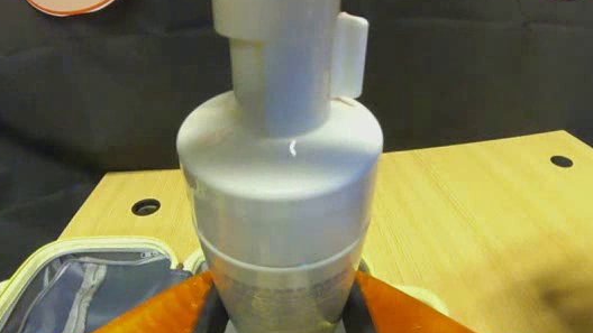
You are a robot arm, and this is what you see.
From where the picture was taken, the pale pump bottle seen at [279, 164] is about 3 inches away.
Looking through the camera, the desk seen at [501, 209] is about 22 inches away.
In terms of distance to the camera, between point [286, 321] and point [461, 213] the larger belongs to point [461, 213].
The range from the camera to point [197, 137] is 3 inches.
